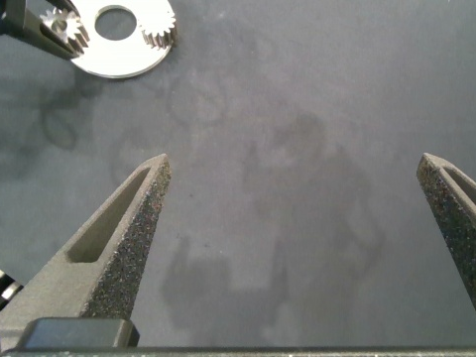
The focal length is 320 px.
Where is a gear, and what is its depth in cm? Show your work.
Position in the image: (159, 36)
Opposite edges: (144, 40), (175, 25)
Size in the image = sqrt((175 - 144)^2 + (40 - 25)^2) = 34 px
Physical size ≈ 3.9 cm
Distance from the camera = focal length * physical size / size in the image = 320 * 3.9 / 34 = 36.7 cm
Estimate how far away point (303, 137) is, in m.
0.40
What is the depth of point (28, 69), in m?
0.36
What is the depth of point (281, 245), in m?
0.37
